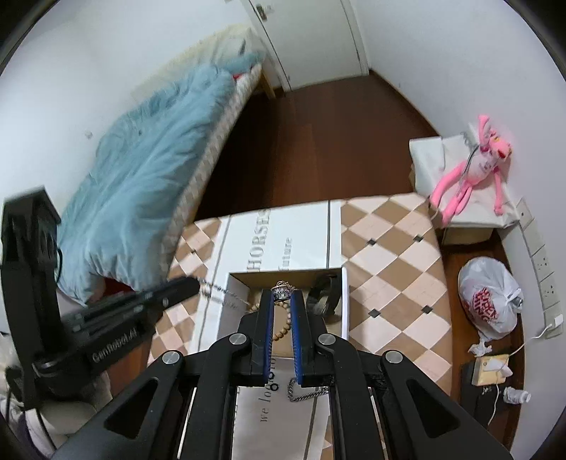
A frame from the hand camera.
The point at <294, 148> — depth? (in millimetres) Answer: 1319
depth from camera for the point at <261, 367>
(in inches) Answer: 2.6
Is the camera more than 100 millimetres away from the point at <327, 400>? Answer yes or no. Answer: Yes.
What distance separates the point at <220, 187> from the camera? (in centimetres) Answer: 137.4
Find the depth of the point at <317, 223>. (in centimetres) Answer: 41.0
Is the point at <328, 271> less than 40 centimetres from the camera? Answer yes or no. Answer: Yes.
